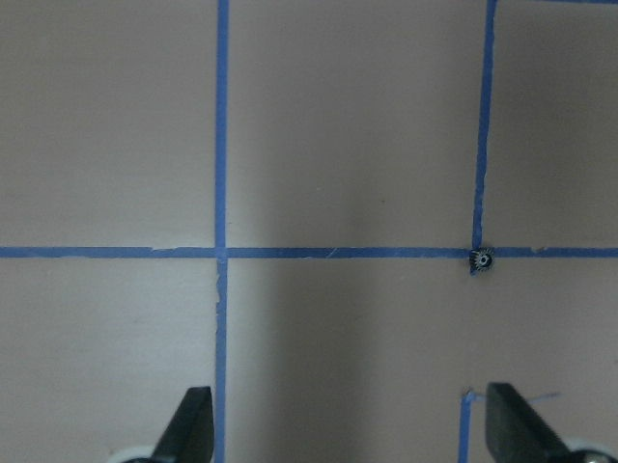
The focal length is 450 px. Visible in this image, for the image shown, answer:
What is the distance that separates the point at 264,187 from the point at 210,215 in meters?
0.056

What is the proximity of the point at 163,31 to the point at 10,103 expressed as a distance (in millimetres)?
152

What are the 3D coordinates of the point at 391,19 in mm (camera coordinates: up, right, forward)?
(196, 73, 410)

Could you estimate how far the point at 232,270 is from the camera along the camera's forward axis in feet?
1.388

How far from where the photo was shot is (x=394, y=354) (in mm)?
439

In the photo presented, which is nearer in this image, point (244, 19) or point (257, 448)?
point (244, 19)

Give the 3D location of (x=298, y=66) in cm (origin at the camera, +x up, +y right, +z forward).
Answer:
(15.3, -1.2, 40.9)

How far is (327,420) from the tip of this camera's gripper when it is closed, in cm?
30.7

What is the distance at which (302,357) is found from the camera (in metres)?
0.434

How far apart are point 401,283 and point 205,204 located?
0.201 metres

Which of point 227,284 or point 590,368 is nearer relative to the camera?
point 227,284

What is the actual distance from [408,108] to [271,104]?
0.418ft

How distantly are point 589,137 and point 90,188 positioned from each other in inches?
18.62

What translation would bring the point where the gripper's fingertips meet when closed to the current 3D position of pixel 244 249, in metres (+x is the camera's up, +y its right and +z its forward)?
(0.042, -0.075, 0.262)

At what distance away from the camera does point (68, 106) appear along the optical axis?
402 millimetres

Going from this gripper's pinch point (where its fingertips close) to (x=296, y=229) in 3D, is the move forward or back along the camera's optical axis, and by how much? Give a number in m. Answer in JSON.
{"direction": "forward", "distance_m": 0.263}

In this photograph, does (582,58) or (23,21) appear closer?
(23,21)

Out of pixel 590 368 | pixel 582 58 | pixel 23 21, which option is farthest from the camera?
pixel 590 368

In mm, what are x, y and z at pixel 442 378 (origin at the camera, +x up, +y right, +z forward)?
(-144, 130, 443)

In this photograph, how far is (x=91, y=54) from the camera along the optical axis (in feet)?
1.310

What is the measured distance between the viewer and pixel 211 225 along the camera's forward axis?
41.8 cm

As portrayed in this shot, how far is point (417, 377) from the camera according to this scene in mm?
442

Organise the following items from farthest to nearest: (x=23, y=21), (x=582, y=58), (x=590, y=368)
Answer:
(x=590, y=368), (x=582, y=58), (x=23, y=21)

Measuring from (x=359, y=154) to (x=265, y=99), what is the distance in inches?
3.97

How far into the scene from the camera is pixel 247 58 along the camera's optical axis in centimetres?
40.7

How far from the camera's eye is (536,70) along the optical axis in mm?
421

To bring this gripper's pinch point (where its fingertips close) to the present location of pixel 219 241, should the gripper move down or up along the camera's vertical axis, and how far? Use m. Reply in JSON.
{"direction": "up", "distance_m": 0.050}
